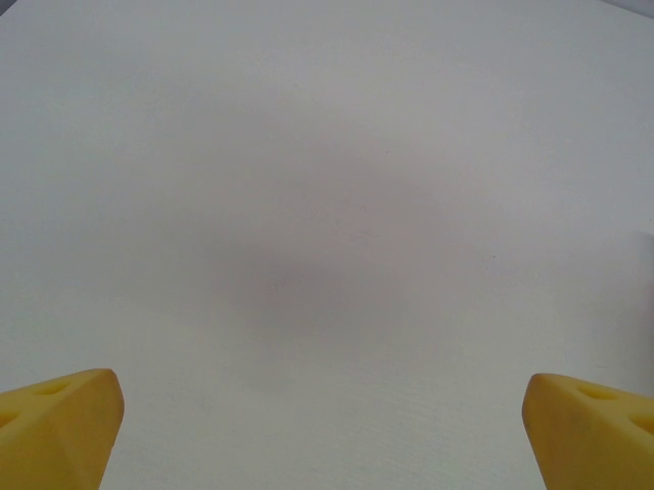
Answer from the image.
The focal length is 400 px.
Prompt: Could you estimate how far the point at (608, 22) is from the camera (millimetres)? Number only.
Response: 414

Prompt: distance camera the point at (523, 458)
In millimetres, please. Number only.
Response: 235

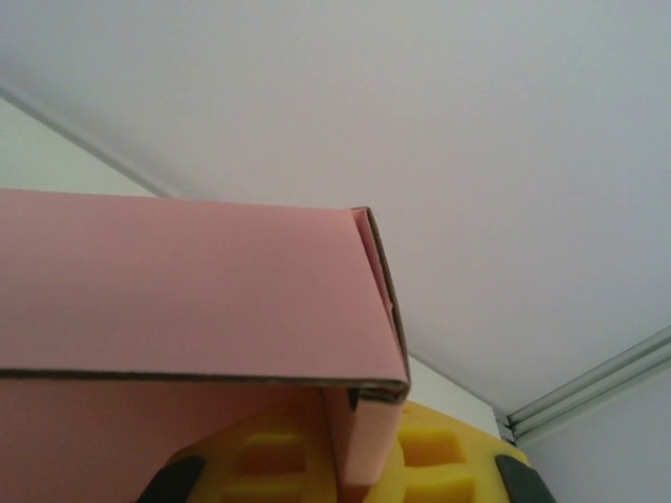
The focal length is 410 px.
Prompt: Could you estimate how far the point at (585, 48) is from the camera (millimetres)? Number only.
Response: 386

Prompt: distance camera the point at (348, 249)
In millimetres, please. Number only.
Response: 77

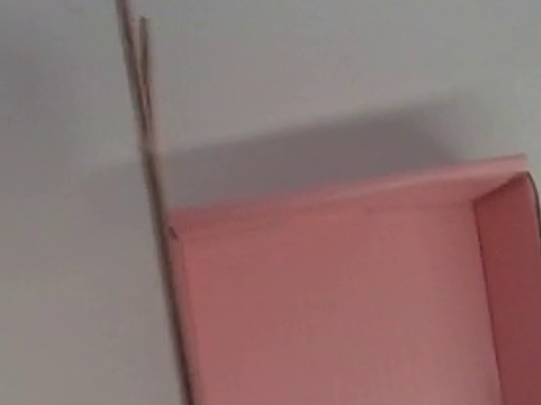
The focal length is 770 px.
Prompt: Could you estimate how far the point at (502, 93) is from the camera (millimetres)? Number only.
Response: 270

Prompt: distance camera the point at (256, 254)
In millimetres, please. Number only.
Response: 248

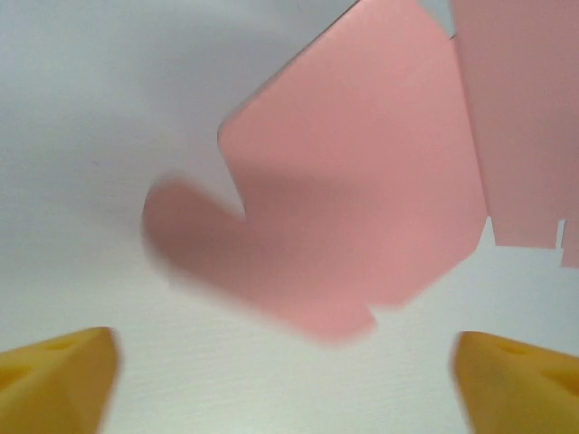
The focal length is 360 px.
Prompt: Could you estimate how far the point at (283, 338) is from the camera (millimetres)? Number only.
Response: 238

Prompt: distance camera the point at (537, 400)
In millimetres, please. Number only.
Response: 66

